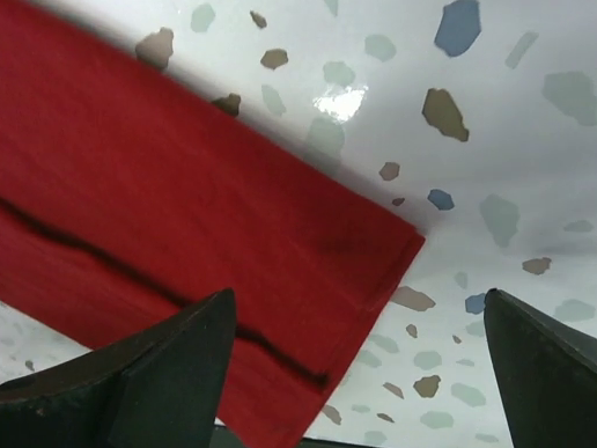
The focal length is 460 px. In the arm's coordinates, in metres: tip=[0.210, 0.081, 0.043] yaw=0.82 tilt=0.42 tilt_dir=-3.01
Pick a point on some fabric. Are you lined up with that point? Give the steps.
Fabric: at (134, 202)
Going straight down, the gripper lands at: (388, 240)
Gap right in the image ≈ -0.121 m
Gap up in the image ≈ -0.005 m (as if seen from straight overhead; perspective puts the point's pixel above the landing spot)
Image right, in the arm's axes = (cos(yaw), sin(yaw)) = (cos(0.82), sin(0.82)) = (0.682, 0.731)
Image up, in the arm's axes = (-sin(yaw), cos(yaw)) = (-0.731, 0.682)
Move = gap right × image right + gap up × image up = -0.121 × (0.682, 0.731) + (-0.005) × (-0.731, 0.682) = (-0.079, -0.092) m
Target = tip + move = (0.210, 0.081) + (-0.079, -0.092) = (0.131, -0.011) m
Length of the move = √((-0.079)² + (-0.092)²) = 0.121 m
Lined up (within 0.02 m)? 0.121 ≥ 0.02, so no
